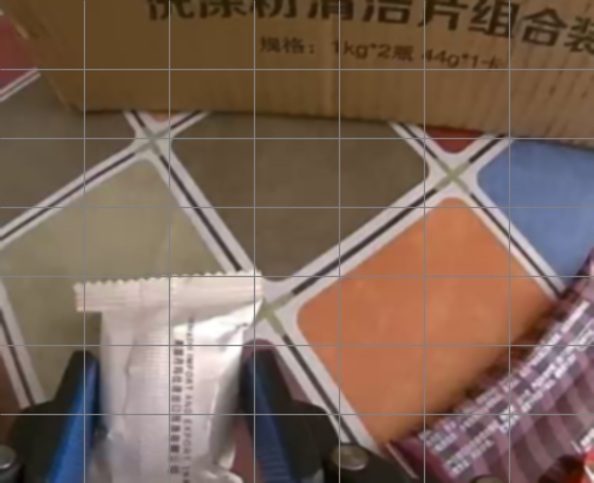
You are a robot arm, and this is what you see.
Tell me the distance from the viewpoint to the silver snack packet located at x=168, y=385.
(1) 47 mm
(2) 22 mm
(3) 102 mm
3
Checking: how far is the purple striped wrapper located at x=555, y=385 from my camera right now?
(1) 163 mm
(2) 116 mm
2
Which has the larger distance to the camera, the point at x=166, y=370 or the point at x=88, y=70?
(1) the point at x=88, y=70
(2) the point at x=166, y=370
1
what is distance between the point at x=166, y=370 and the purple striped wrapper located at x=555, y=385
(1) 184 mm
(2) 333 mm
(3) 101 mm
3
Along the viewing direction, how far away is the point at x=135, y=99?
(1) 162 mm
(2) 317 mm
1
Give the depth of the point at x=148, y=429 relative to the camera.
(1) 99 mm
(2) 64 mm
1
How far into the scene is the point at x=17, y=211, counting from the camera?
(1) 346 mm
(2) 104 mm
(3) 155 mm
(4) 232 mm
3
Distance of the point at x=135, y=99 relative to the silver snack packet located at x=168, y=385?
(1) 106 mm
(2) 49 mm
1
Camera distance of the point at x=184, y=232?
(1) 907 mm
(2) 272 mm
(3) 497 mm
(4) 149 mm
4
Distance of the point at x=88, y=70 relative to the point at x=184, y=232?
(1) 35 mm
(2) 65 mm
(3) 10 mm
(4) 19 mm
2
